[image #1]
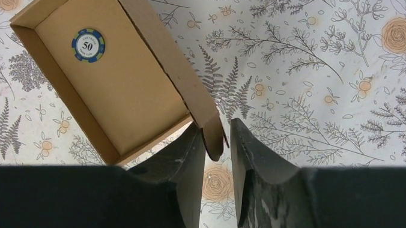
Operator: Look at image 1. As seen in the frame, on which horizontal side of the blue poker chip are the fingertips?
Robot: right
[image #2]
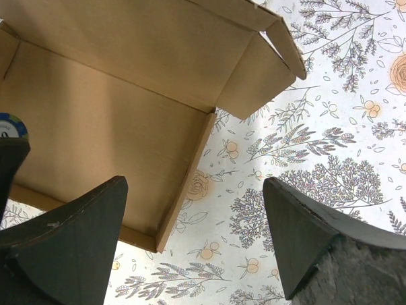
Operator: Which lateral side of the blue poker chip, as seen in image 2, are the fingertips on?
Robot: right
